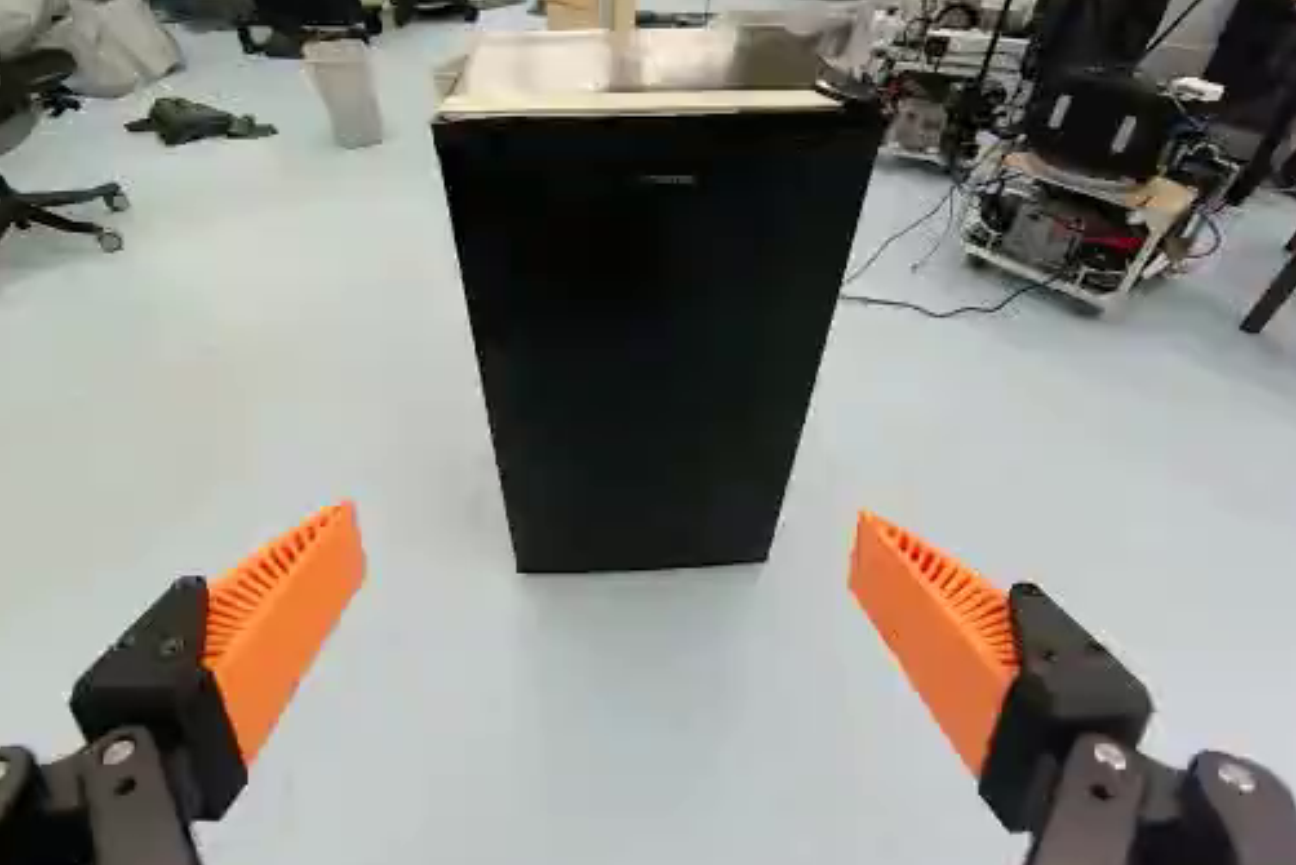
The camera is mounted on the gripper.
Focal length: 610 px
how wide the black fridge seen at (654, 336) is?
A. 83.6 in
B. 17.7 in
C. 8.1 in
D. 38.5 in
B.

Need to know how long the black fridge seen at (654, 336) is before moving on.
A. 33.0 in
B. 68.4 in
A.

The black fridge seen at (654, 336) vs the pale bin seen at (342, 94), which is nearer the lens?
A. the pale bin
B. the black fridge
B.

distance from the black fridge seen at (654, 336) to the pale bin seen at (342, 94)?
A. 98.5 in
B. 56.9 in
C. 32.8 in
A.

